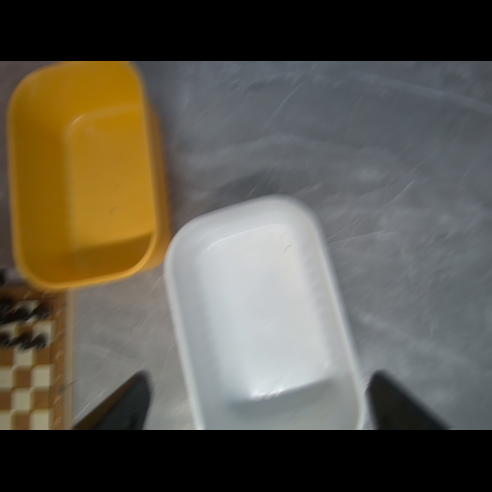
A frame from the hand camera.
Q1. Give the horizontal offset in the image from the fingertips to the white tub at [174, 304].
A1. left: 82 millimeters

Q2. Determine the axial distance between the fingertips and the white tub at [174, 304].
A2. around 122 millimeters

